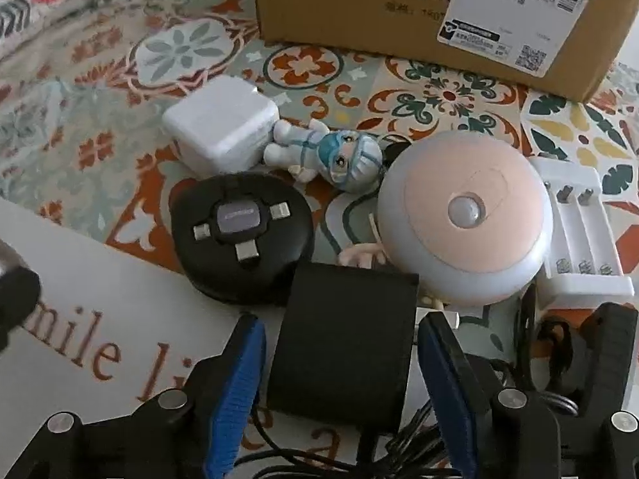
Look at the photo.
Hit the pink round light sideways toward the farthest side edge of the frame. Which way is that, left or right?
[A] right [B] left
[B] left
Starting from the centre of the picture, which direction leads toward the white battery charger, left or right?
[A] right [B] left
[A] right
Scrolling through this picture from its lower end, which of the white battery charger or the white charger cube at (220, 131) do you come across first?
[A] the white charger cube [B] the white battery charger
[B] the white battery charger
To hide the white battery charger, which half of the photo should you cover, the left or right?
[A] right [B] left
[A] right
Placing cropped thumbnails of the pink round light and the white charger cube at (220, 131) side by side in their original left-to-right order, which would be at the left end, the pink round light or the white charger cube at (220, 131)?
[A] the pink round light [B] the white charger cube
[B] the white charger cube
